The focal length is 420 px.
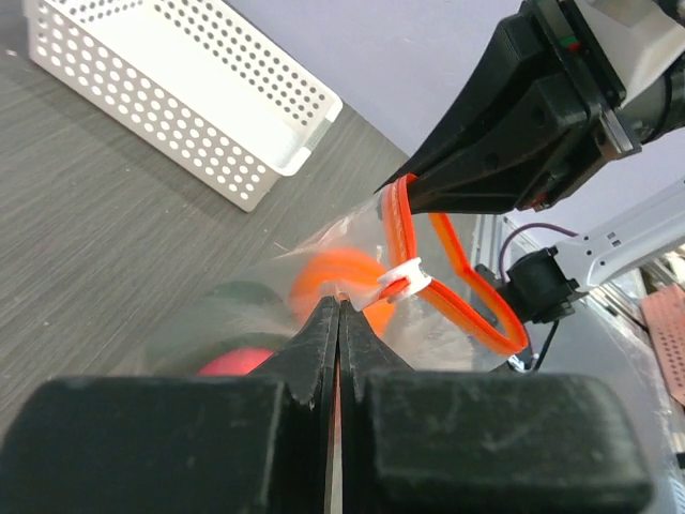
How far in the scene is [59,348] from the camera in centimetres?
30.5

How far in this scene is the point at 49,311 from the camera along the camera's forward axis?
31.4 cm

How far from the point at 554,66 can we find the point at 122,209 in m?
0.371

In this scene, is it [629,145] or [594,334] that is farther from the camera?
[594,334]

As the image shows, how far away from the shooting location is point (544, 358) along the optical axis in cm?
65.6

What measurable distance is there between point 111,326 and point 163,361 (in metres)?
0.050

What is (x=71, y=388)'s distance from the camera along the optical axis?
0.034 meters

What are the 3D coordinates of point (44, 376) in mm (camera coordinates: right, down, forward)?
(-209, 83, 291)

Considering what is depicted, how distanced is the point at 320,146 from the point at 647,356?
0.835 meters

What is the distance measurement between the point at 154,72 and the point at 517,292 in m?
0.540

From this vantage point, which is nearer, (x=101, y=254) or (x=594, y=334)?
(x=101, y=254)

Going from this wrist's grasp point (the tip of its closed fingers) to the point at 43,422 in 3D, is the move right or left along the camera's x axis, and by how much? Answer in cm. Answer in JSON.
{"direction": "left", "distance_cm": 2.1}

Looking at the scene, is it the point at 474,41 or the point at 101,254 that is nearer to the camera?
the point at 101,254

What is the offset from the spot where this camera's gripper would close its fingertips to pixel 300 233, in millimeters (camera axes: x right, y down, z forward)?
(-49, -47, 357)

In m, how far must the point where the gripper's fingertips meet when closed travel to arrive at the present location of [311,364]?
0.062

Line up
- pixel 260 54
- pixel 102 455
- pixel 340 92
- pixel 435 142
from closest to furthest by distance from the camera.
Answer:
pixel 102 455 → pixel 435 142 → pixel 260 54 → pixel 340 92

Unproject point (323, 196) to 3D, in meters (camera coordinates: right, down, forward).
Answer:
(-0.026, -0.084, 0.571)

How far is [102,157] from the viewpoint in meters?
0.409

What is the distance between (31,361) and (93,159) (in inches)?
7.99

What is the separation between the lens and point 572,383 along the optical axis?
0.035 m

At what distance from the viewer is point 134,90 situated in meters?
0.403

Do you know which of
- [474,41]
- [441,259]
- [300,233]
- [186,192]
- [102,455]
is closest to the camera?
[102,455]

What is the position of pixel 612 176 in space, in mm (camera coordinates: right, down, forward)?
(485, -148, 746)

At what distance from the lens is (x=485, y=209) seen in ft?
0.812

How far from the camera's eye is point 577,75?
16.0cm

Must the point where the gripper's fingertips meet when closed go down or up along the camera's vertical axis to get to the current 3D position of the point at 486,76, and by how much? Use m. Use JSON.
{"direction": "up", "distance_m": 0.098}

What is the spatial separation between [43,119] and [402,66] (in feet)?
1.837
